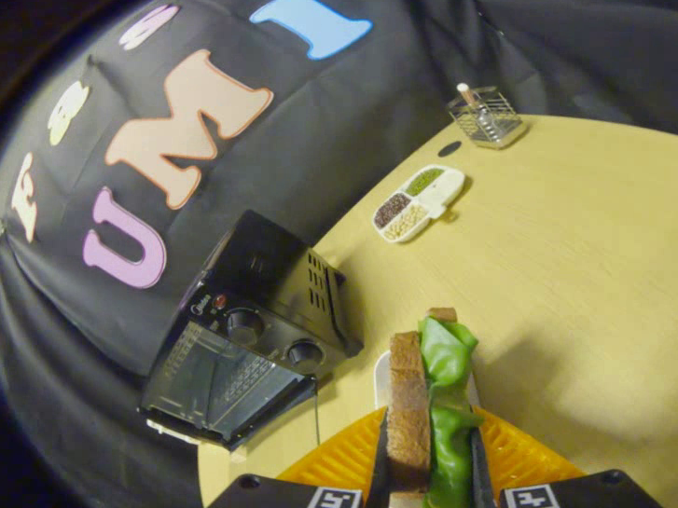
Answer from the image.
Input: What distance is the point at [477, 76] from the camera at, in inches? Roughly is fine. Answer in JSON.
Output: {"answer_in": 23}
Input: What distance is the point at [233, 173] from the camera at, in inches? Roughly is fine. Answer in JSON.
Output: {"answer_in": 26}
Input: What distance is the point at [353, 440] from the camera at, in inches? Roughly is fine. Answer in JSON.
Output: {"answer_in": 4}
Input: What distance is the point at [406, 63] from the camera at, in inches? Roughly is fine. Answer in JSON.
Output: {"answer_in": 22}
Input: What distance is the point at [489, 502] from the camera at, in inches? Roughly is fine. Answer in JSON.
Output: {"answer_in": 2}
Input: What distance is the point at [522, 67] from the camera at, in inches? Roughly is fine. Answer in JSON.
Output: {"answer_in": 22}
